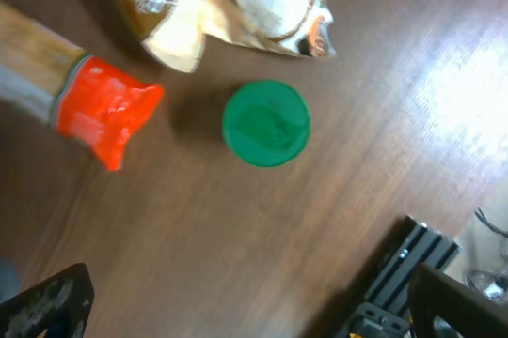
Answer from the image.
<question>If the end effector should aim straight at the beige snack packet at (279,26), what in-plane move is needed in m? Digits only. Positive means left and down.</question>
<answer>-0.021, -0.073</answer>
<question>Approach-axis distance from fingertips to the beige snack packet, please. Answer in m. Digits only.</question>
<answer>0.206</answer>
